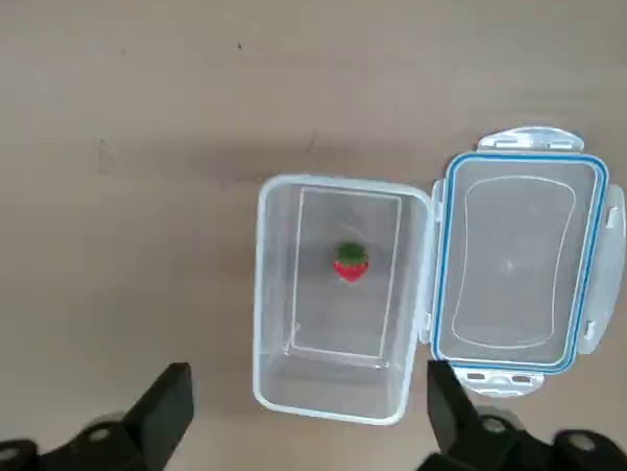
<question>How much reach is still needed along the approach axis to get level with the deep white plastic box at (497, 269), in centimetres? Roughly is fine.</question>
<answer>Something like 20 cm.</answer>
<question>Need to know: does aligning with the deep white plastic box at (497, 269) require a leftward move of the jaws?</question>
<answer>nope</answer>
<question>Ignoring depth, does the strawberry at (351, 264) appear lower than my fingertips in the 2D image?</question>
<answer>Nope.</answer>
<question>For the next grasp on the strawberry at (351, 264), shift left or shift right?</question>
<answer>Going by the photo, right.</answer>
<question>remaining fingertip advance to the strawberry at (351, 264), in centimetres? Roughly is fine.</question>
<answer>About 19 cm along the axis.</answer>
